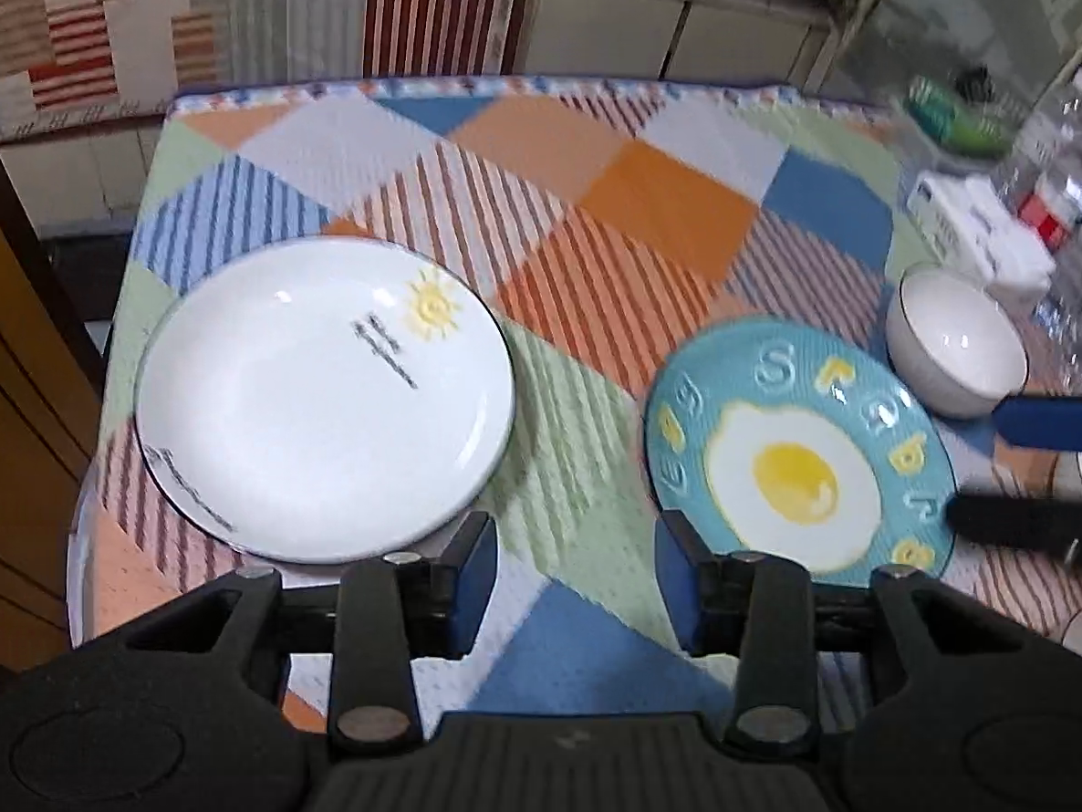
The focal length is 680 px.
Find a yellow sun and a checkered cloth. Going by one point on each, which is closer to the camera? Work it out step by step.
Yellow sun: at (431, 317), depth ≈ 39.1 cm
Checkered cloth: at (613, 218), depth ≈ 49.9 cm
Compare the depths: 39.1 < 49.9
Closer: yellow sun
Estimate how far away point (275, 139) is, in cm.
48.5
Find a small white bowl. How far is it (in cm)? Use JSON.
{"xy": [952, 342], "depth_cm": 46.4}
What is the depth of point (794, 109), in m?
0.675
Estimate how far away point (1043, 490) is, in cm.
42.3
